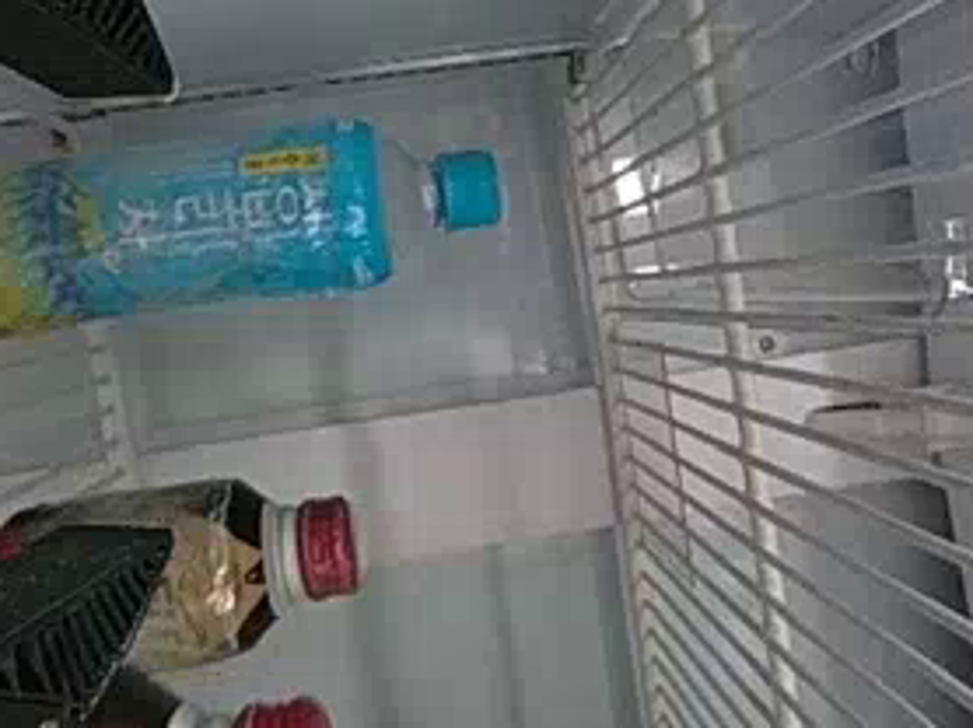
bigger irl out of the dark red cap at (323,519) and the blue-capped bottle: the blue-capped bottle
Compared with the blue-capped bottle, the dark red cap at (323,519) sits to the right in the photo.
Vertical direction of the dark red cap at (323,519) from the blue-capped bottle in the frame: down
